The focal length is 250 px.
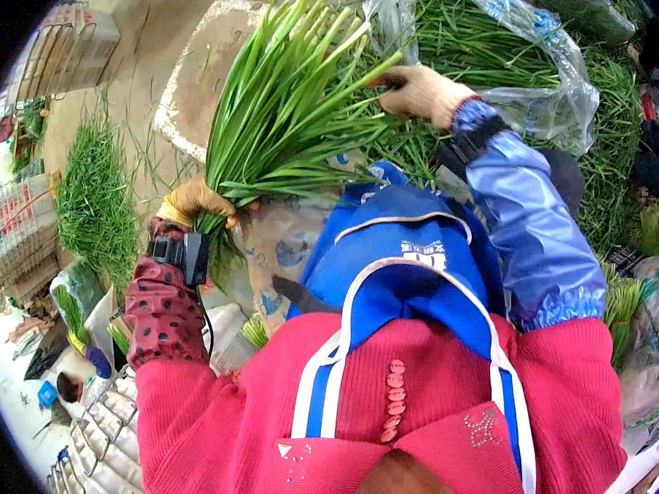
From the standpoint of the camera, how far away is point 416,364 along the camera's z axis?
0.564 feet

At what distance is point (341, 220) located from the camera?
35.9cm

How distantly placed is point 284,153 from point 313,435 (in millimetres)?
293

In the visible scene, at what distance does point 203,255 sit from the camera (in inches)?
12.05

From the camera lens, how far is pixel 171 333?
0.229 m

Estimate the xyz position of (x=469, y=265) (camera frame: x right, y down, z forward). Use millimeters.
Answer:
(168, 22, 272)

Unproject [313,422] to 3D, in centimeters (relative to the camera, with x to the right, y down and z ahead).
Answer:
(-1.2, 10.4, 12.4)

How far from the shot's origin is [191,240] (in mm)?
299

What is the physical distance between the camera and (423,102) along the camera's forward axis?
0.251 meters

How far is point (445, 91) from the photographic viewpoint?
0.229 meters

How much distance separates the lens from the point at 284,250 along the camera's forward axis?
1.181 ft

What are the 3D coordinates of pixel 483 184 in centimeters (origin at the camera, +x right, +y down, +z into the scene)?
(16.2, -6.8, 22.7)

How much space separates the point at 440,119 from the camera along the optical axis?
24.3cm

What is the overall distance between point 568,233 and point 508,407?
175 millimetres
